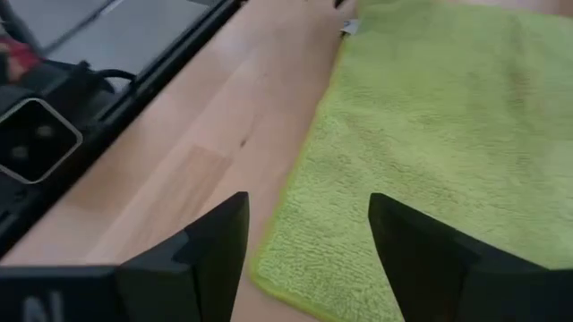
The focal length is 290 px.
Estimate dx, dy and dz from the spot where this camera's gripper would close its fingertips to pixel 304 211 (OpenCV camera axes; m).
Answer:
(0.000, 0.011, 0.064)

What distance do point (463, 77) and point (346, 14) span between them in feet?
0.395

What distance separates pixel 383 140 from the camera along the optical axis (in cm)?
19.2

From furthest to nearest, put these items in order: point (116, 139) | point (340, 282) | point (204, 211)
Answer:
1. point (116, 139)
2. point (204, 211)
3. point (340, 282)

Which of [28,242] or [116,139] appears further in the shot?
[116,139]

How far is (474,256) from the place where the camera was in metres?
0.062

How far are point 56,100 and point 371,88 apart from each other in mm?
214

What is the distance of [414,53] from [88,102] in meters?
0.257

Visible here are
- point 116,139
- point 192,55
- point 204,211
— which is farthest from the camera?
point 192,55

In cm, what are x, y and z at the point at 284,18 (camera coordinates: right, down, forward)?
(-0.2, -13.7, 27.6)

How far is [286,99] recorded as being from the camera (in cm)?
22.0

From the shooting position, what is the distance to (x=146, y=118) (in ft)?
0.725

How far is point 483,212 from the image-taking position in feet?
0.551

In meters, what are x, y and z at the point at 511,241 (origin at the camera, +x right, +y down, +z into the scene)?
(0.124, 0.044, 0.159)

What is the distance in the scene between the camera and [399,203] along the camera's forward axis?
0.310 ft

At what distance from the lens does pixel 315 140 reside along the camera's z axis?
19.8cm

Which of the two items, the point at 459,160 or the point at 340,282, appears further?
the point at 459,160

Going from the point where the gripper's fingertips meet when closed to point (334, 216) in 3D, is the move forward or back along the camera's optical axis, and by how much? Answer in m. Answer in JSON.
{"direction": "forward", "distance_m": 0.061}

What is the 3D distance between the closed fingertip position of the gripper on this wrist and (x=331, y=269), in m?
0.062

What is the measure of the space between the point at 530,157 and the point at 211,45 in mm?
258

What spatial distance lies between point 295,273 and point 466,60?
214mm

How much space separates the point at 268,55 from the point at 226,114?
70 mm

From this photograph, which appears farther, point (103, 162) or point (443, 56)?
point (443, 56)

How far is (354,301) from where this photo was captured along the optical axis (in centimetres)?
14.7

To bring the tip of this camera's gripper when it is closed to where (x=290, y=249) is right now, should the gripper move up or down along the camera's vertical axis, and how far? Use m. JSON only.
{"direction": "down", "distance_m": 0.031}

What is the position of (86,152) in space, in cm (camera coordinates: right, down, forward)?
(-14.2, -0.7, 20.4)

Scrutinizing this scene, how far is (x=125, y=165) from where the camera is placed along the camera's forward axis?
19.9 centimetres
